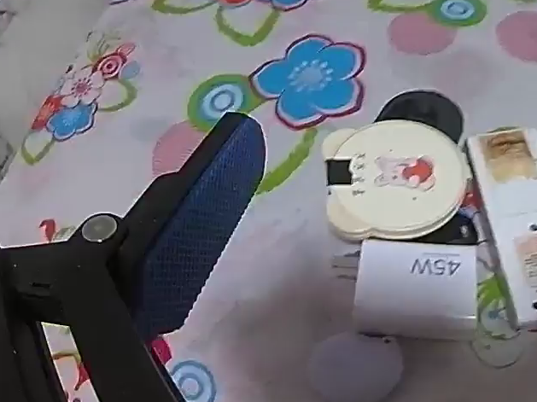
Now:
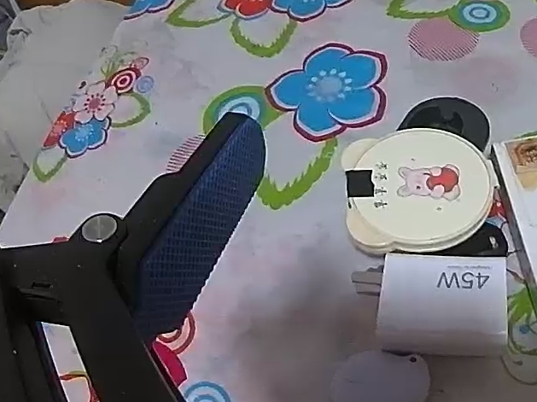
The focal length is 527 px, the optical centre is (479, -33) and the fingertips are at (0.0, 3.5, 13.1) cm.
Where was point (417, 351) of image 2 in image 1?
[392, 333]
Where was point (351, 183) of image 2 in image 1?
[330, 172]
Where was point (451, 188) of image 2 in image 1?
[426, 178]
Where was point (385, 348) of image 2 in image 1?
[360, 330]
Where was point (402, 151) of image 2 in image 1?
[380, 142]
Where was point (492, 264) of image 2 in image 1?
[463, 252]
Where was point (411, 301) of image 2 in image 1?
[386, 286]
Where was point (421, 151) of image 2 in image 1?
[398, 142]
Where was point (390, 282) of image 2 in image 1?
[366, 267]
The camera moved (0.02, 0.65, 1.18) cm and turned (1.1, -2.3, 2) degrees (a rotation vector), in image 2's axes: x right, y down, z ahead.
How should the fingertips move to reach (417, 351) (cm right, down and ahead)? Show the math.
Same point in image 1: (392, 333)
Lens distortion: too large to triangulate
Depth by eye ≈ 18.6 cm
Right of the camera ≈ -2.7 cm
Down from the camera ≈ 17.0 cm
From the fingertips = (right, down, depth) − fingertips = (-2.7, 17.0, 18.6) − (0.0, 3.5, 13.1) = (-2.7, 13.5, 5.5) cm
Between the fingers? no
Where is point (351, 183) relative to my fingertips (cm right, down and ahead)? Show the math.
Same point in image 1: (330, 172)
Lens distortion: too large to triangulate
Depth by eye ≈ 24.3 cm
Right of the camera ≈ -6.4 cm
Down from the camera ≈ 10.9 cm
From the fingertips = (right, down, depth) − fingertips = (-6.4, 10.9, 24.3) − (0.0, 3.5, 13.1) = (-6.4, 7.4, 11.2) cm
Between the fingers? no
